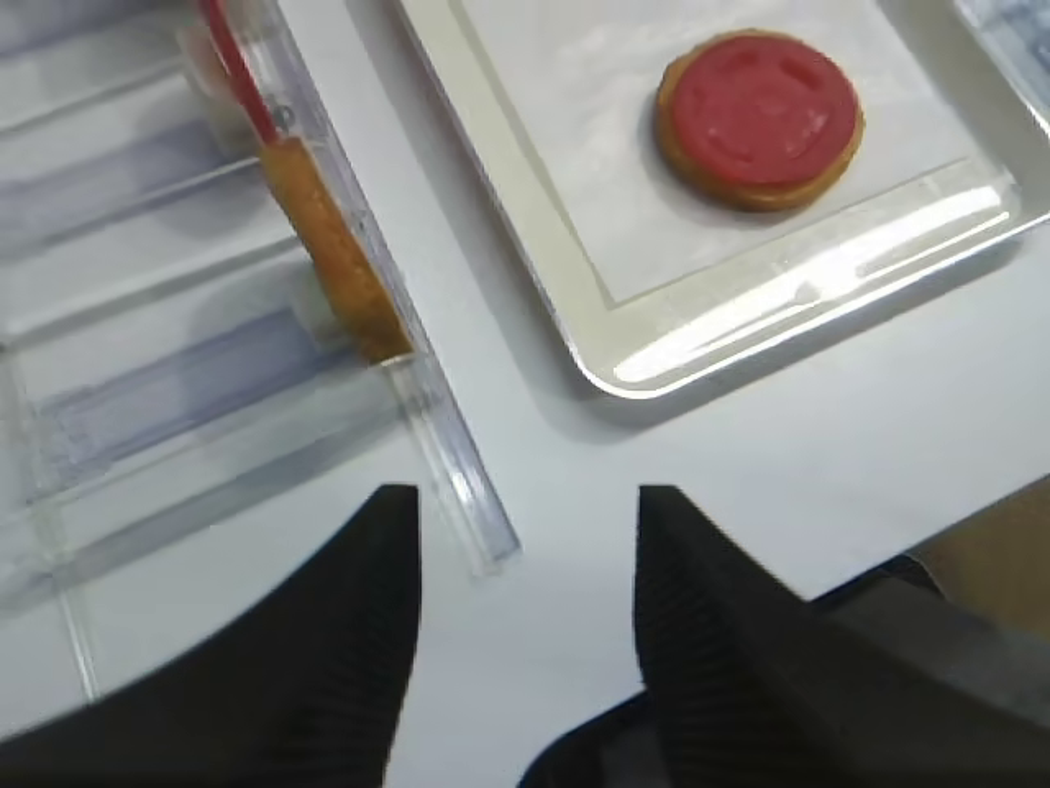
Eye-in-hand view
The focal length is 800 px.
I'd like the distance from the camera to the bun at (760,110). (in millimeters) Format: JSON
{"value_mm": 379}

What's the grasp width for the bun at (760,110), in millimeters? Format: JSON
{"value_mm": 96}

